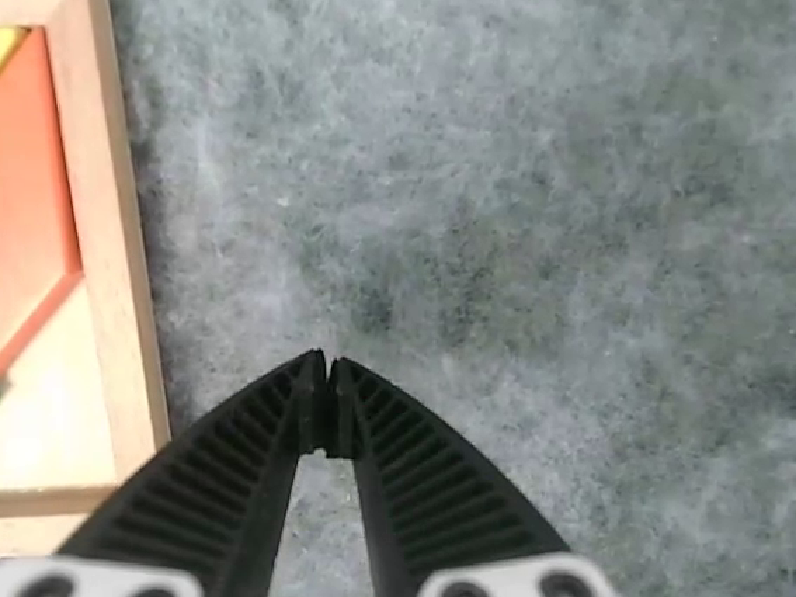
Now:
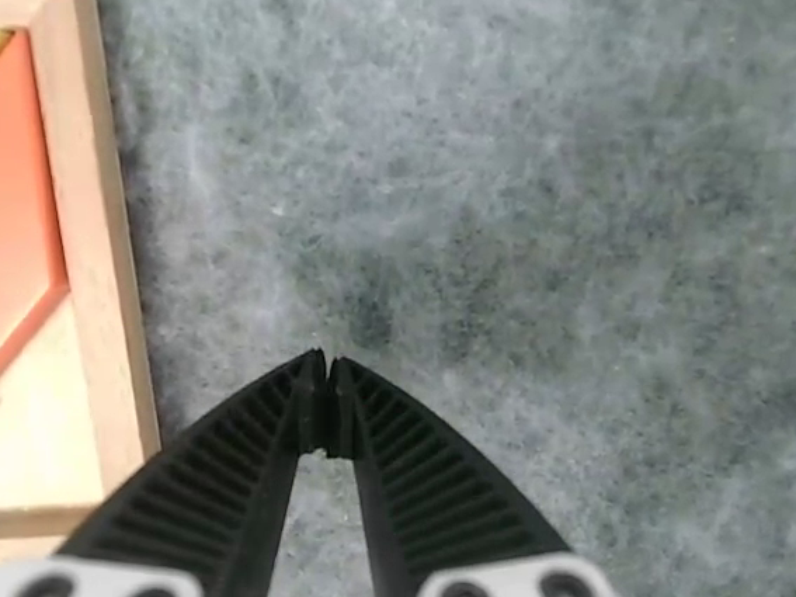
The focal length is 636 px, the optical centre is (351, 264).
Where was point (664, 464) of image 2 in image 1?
[654, 446]
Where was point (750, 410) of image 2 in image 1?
[736, 395]
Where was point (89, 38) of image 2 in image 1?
[103, 36]
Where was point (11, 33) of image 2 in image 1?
[28, 30]
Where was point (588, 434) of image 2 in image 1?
[581, 418]
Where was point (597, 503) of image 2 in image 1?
[589, 484]
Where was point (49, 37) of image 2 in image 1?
[65, 34]
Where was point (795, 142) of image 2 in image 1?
[777, 136]
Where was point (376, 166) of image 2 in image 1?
[377, 160]
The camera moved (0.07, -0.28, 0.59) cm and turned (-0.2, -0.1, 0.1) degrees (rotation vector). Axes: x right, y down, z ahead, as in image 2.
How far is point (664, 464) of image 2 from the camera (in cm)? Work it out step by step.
In image 1: (654, 446)
Lens distortion: small
Without the rotation = (654, 446) rotated by (0.2, 0.1, -0.1) degrees = (655, 443)
Shift in y = 443 - 464 = -21 px
Pixels from centre = 443 - 264 = 179 px
Depth = (focal length * move down - pixels from centre * move ahead) / shift = (636 * (-0.28) - 179 * 0.59) / (-21) = (-178.08 - 105.61) / (-21) = -283.69 / (-21) = 13.5 cm
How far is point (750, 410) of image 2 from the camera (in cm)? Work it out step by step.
In image 1: (736, 395)
Lens distortion: small
Without the rotation = (736, 395) rotated by (0.2, 0.1, -0.1) degrees = (737, 392)
Shift in y = 392 - 410 = -18 px
Pixels from centre = 392 - 264 = 128 px
Depth = (focal length * move down - pixels from centre * move ahead) / shift = (636 * (-0.28) - 128 * 0.59) / (-18) = (-178.08 - 75.52) / (-18) = -253.6 / (-18) = 14.1 cm
